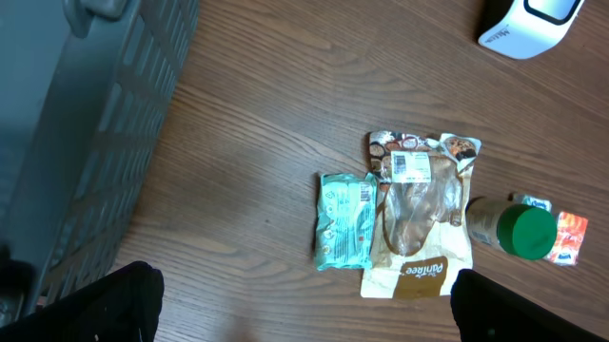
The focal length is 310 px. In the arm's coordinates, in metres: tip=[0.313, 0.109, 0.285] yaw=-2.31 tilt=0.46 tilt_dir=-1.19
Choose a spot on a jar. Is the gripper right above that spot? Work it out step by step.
Jar: pixel (512, 226)
Spot straight below the gripper: (252, 188)
Error right in the picture ≈ 0.300 m
Error up in the picture ≈ -0.039 m
Picture right, in the arm's axes = (cos(yaw), sin(yaw)) = (cos(-2.31), sin(-2.31)) = (-0.674, -0.739)
Picture up, in the arm's axes = (-sin(yaw), cos(yaw)) = (0.739, -0.674)
Move = error right * picture right + error up * picture up = 0.300 * (-0.674, -0.739) + (-0.039) * (0.739, -0.674) = (-0.231, -0.195) m
Target = tip + move = (0.313, 0.109) + (-0.231, -0.195) = (0.082, -0.086) m
Length of the move = sqrt((-0.231)^2 + (-0.195)^2) = 0.302 m
Lined up (within 0.02 m)? 0.302 >= 0.02, so no
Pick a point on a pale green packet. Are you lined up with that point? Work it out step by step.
Pale green packet: pixel (347, 193)
Spot straight below the gripper: (252, 188)
Error right in the picture ≈ 0.114 m
Error up in the picture ≈ -0.003 m
Picture right, in the arm's axes = (cos(yaw), sin(yaw)) = (cos(-2.31), sin(-2.31)) = (-0.674, -0.739)
Picture up, in the arm's axes = (-sin(yaw), cos(yaw)) = (0.739, -0.674)
Move = error right * picture right + error up * picture up = 0.114 * (-0.674, -0.739) + (-0.003) * (0.739, -0.674) = (-0.079, -0.082) m
Target = tip + move = (0.313, 0.109) + (-0.079, -0.082) = (0.234, 0.027) m
Length of the move = sqrt((-0.079)^2 + (-0.082)^2) = 0.114 m
Lined up (within 0.02 m)? 0.114 >= 0.02, so no
